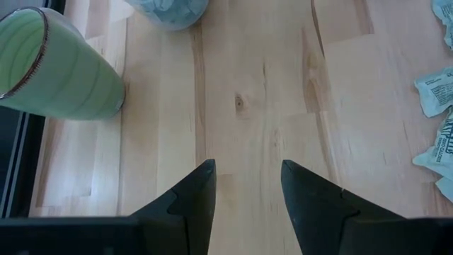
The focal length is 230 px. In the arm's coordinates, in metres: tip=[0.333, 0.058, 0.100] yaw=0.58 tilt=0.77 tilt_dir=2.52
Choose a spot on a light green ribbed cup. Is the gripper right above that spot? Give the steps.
Light green ribbed cup: pixel (60, 82)
Where the gripper would land: (278, 189)
Offset right in the picture ≈ -0.163 m
Offset up in the picture ≈ 0.085 m
Picture right, in the arm's axes = (cos(yaw), sin(yaw)) = (cos(0.58), sin(0.58)) = (0.836, 0.548)
Picture up, in the arm's axes = (-sin(yaw), cos(yaw)) = (-0.548, 0.836)
Move = offset right · picture right + offset up · picture up = -0.163 · (0.836, 0.548) + 0.085 · (-0.548, 0.836) = (-0.183, -0.018) m
Target = tip + move = (0.333, 0.058) + (-0.183, -0.018) = (0.150, 0.040) m
Distance to move = √((-0.183)² + (-0.018)²) = 0.184 m
Lined up (within 0.02 m)? 0.184 ≥ 0.02, so no
